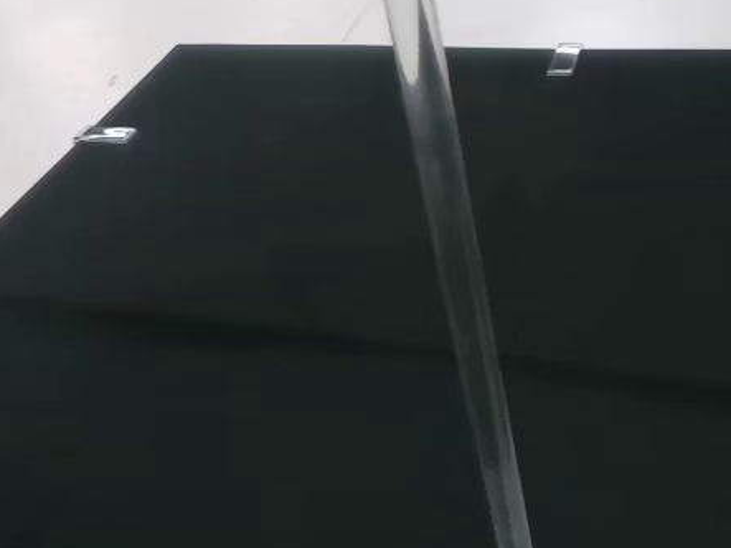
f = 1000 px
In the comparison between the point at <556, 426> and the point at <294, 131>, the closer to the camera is the point at <556, 426>.
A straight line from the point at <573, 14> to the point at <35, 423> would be 170.6 cm long.
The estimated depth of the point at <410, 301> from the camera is 57.1 cm.
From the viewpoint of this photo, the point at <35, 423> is 54.2 cm away.
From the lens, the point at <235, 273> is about 61.8 cm away.
